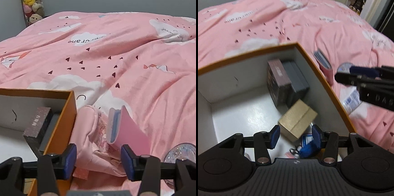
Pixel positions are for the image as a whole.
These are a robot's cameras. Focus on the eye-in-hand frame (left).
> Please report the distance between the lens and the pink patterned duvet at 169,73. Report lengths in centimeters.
Approximately 38 centimeters.
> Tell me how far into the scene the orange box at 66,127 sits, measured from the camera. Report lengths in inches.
Approximately 8 inches.
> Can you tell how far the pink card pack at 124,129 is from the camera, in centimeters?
Approximately 23 centimeters.
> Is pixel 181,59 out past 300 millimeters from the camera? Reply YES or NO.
YES.
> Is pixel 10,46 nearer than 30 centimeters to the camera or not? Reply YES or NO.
NO.
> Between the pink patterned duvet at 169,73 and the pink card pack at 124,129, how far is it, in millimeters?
Approximately 232 millimeters.
